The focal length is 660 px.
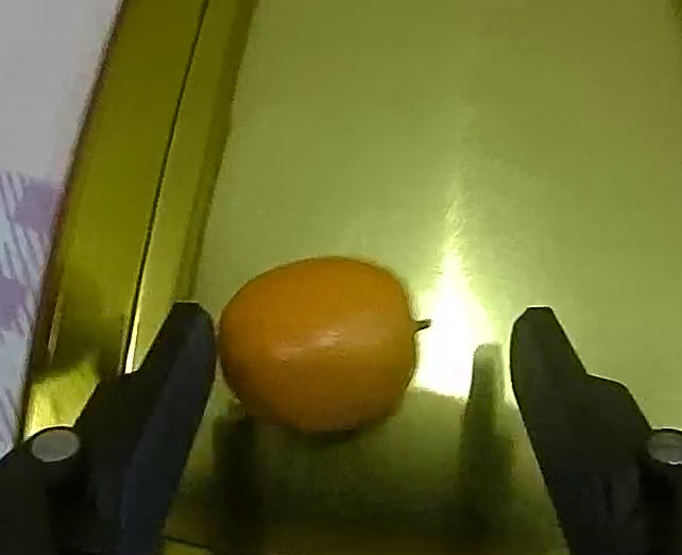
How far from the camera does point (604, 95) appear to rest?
16.7cm

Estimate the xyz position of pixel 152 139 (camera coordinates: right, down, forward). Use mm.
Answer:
(-44, -31, 146)

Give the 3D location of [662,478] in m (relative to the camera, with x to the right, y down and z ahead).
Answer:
(0.041, 0.028, 0.075)

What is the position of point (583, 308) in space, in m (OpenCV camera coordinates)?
(0.059, 0.009, 0.153)

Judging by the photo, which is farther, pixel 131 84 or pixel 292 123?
pixel 292 123

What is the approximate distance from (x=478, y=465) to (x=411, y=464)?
15 millimetres

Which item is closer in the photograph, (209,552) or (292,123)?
(209,552)

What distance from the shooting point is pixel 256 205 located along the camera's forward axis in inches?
6.34

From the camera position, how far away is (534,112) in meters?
0.17

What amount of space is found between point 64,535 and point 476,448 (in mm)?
98

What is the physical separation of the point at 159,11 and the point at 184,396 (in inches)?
3.50

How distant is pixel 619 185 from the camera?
0.16 m

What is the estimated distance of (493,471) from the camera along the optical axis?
5.67 inches

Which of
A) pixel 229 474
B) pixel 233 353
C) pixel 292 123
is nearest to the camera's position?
pixel 233 353

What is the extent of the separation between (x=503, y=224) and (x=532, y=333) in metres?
0.05

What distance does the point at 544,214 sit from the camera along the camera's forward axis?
159mm

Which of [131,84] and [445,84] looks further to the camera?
[445,84]

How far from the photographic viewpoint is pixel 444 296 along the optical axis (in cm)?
15.5

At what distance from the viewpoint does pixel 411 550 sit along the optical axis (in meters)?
0.14

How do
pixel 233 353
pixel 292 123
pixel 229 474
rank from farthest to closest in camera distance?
1. pixel 292 123
2. pixel 229 474
3. pixel 233 353

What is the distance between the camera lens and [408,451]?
5.75 inches

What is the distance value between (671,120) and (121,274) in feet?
0.49

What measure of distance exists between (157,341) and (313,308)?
31 millimetres
